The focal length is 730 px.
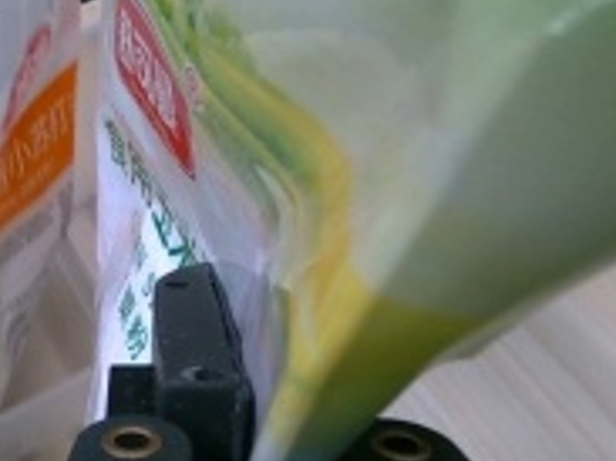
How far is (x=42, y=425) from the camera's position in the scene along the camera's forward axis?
0.279m

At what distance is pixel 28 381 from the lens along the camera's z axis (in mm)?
323

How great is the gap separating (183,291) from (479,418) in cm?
24.4

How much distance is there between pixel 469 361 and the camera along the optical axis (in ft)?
1.096

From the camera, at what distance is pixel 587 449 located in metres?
0.310

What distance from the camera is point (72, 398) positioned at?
0.273 meters

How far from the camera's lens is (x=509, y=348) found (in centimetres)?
33.8

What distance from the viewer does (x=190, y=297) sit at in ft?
0.313

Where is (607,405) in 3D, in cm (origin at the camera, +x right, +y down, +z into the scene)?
(11.7, 7.1, 32.2)

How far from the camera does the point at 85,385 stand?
0.270 m

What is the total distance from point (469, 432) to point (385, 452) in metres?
0.253

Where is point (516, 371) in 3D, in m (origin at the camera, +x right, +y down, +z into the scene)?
(0.085, 0.060, 0.331)

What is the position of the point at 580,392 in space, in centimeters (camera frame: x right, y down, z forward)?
(10.8, 6.7, 32.5)

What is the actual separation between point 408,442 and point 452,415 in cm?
25.3

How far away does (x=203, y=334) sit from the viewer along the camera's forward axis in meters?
0.086

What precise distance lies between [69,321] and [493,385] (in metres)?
0.194
